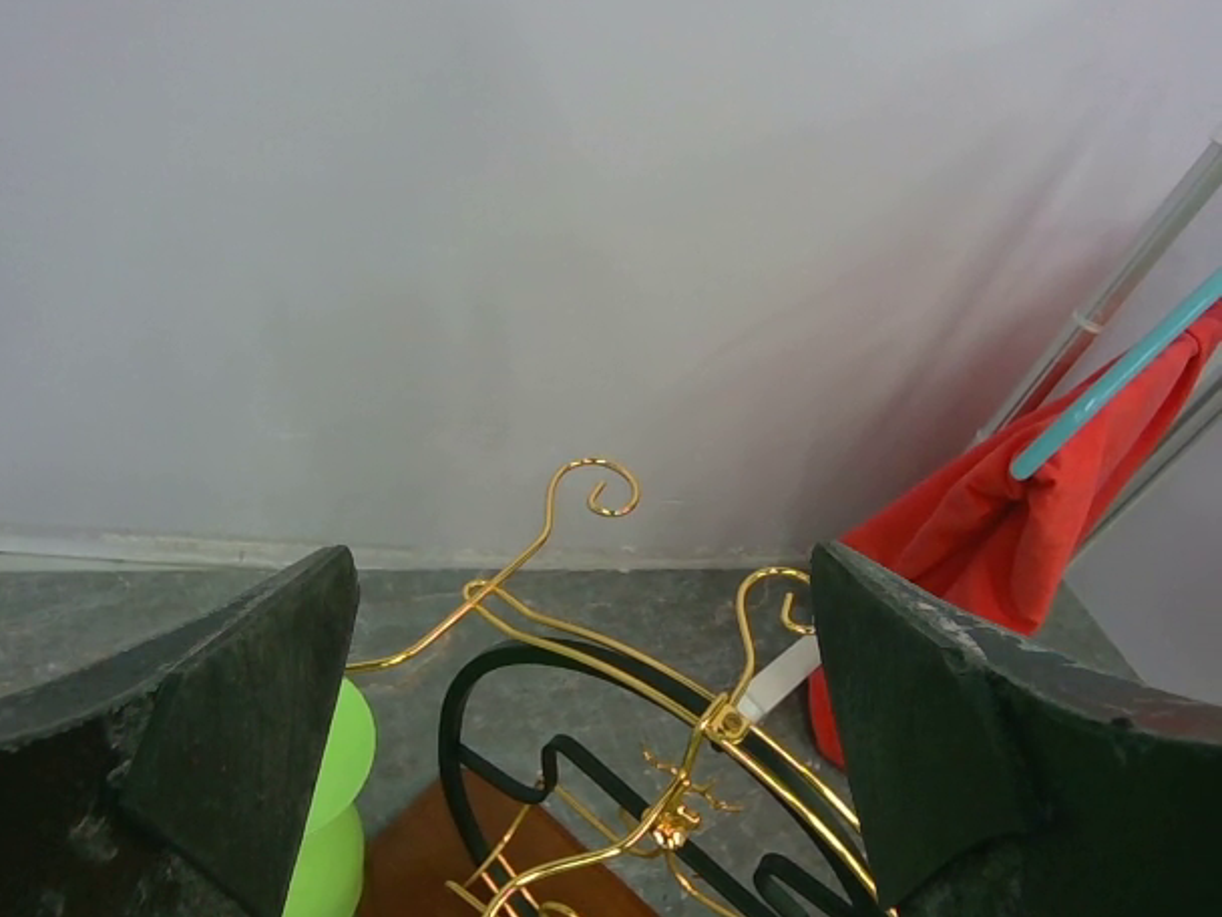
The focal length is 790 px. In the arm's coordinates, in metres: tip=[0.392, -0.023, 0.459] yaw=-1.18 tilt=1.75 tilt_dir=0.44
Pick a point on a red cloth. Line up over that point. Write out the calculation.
Red cloth: at (987, 539)
Where the gripper would land: below the picture
Gap right in the picture ≈ 0.325 m
Gap up in the picture ≈ 0.252 m
Picture right, in the arm's axes = (cos(yaw), sin(yaw)) = (cos(-1.18), sin(-1.18)) = (0.381, -0.925)
Picture up, in the arm's axes = (-sin(yaw), cos(yaw)) = (0.925, 0.381)
Move = gap right * picture right + gap up * picture up = 0.325 * (0.381, -0.925) + 0.252 * (0.925, 0.381) = (0.357, -0.205) m
Target = tip + move = (0.392, -0.023) + (0.357, -0.205) = (0.749, -0.228) m
Length of the move = sqrt(0.357^2 + (-0.205)^2) = 0.412 m
Lined up before moving (within 0.02 m)? 0.412 >= 0.02, so no
